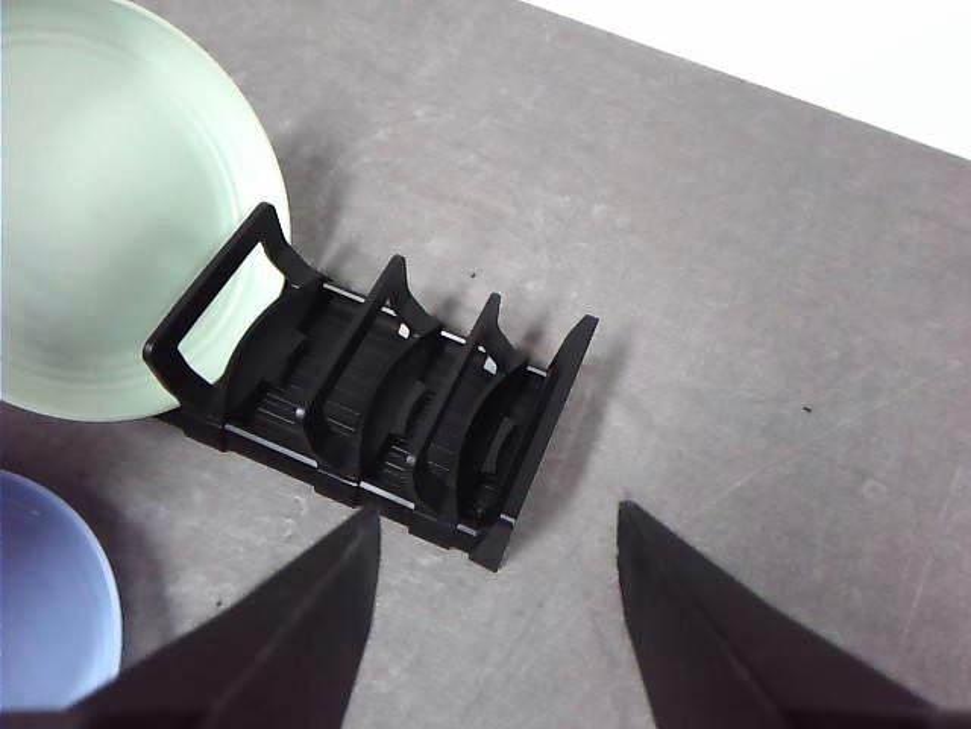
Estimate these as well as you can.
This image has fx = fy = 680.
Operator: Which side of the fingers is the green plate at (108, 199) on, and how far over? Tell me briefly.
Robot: Measured sideways from the fingers, the position of the green plate at (108, 199) is 19.7cm left.
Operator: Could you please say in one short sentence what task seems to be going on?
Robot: A gripper seems to be getting ready to put dishes in a rack.
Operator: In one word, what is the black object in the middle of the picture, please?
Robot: Rack
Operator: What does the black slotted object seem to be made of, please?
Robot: Black plastic
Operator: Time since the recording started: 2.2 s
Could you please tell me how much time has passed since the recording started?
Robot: 2.2 seconds
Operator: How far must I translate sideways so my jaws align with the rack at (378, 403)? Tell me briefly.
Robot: To be in line with the rack at (378, 403), the fingertips should slide 6.5cm left.
